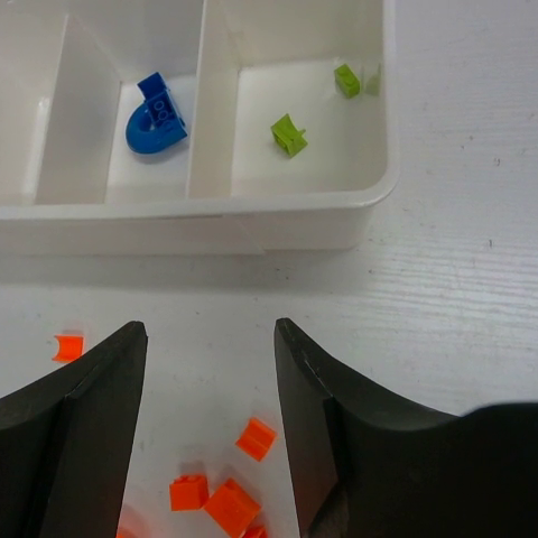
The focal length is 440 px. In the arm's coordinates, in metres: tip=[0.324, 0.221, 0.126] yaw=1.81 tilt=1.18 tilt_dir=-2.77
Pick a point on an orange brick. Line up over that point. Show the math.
Orange brick: at (189, 490)
Where the gripper would land: (275, 357)
Error right in the image ≈ -0.045 m
Error up in the image ≈ -0.067 m
Image right, in the arm's axes = (cos(yaw), sin(yaw)) = (cos(1.81), sin(1.81)) = (-0.237, 0.972)
Image up, in the arm's axes = (-sin(yaw), cos(yaw)) = (-0.972, -0.237)
Move = error right × image right + error up × image up = -0.045 × (-0.237, 0.972) + (-0.067) × (-0.972, -0.237) = (0.076, -0.028) m
Goal = tip + move = (0.324, 0.221) + (0.076, -0.028) = (0.400, 0.193) m
Distance to move = √(0.076² + (-0.028)²) = 0.081 m
Lined up to begin with (within 0.02 m)? 0.081 ≥ 0.02, so no
